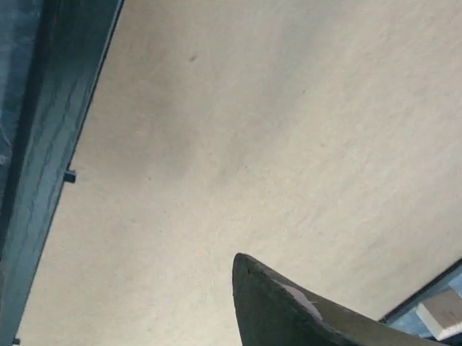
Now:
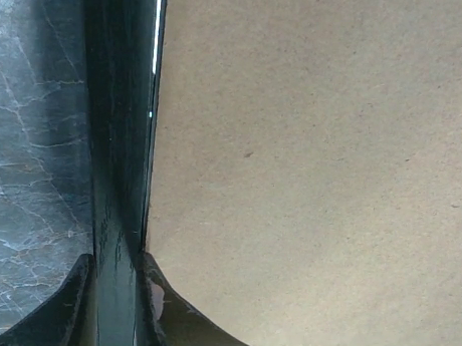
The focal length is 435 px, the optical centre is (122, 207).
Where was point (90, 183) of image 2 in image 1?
[25, 96]
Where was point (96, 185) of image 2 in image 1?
[34, 94]
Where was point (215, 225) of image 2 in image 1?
[147, 141]
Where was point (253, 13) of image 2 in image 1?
out of view
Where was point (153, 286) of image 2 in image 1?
on the gripper
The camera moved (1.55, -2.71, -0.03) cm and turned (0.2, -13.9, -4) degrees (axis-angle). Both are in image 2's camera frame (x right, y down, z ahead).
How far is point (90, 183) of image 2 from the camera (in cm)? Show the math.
Same point in image 1: (25, 96)
Lens distortion: small
Corrected for the turn = (25, 96) rotated by (-0.2, 13.9, 4) degrees = (140, 97)
Shift in y = 97 - 183 = -86 px
Pixels from centre = 97 - 207 = -110 px
Depth = (focal length * move down - pixels from centre * move ahead) / shift = (435 * (-2.71) - (-110) * (-0.03)) / (-86) = (-1178.85 - 3.3) / (-86) = -1182.15 / (-86) = 13.7 cm
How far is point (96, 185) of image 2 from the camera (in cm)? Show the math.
Same point in image 1: (34, 94)
Lens distortion: small
Corrected for the turn = (34, 94) rotated by (-0.2, 13.9, 4) degrees = (149, 95)
Shift in y = 95 - 185 = -90 px
Pixels from centre = 95 - 207 = -112 px
Depth = (focal length * move down - pixels from centre * move ahead) / shift = (435 * (-2.71) - (-112) * (-0.03)) / (-90) = (-1178.85 - 3.36) / (-90) = -1182.21 / (-90) = 13.1 cm
